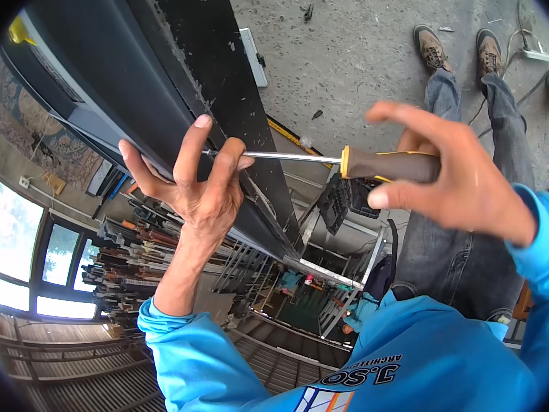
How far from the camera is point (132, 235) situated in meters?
1.983

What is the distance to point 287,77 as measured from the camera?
959 millimetres

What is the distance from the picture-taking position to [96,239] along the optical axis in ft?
5.941

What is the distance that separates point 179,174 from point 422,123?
176mm

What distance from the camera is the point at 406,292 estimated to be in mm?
321

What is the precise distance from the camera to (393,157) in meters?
0.137

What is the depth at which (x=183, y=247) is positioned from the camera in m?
0.247

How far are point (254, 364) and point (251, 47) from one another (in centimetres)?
508.9

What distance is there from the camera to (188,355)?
0.216m

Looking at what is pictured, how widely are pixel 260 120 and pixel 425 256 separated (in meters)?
0.376

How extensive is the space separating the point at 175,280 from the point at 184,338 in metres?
0.090

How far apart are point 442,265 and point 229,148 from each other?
1.307 feet

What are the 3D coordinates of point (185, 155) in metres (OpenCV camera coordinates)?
(-0.065, -0.036, 0.139)

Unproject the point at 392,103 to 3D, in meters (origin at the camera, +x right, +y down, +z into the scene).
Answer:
(0.087, -0.076, 0.125)

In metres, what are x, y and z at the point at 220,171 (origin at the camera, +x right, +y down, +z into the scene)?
(-0.045, -0.028, 0.170)

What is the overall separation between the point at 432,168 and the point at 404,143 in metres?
0.040

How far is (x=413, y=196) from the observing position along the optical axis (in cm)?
12.2

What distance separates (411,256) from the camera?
345 mm
